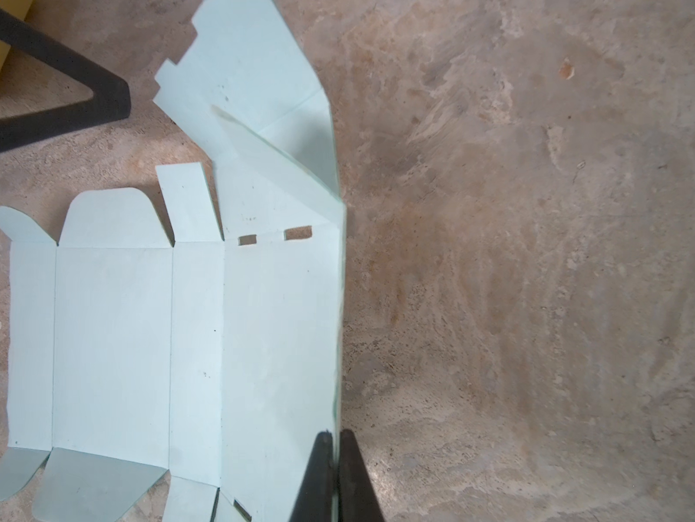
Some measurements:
Say how much deeper pixel (144,21) sits than pixel (542,473). Round it. Tell me briefly. -> How much farther pixel (144,21) is than pixel (542,473) from the camera: 8 cm.
For this image, determine the depth of pixel (502,225). Round it. Tell me briefly. -> The z-distance from the camera to pixel (502,225) is 18 cm.
What's the depth to pixel (485,150)? Round it. Tell me briefly. -> In this image, the depth of pixel (485,150) is roughly 19 cm.
